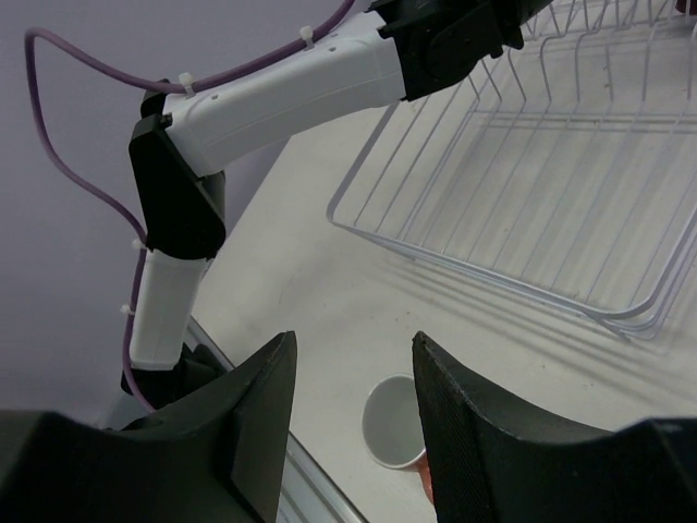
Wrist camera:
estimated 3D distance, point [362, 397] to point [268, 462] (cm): 37.0
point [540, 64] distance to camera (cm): 50.2
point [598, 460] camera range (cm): 4.2
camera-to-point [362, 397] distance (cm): 45.7
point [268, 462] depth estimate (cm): 10.0
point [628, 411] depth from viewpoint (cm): 30.1
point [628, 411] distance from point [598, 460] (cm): 32.1
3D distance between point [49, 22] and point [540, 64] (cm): 68.5
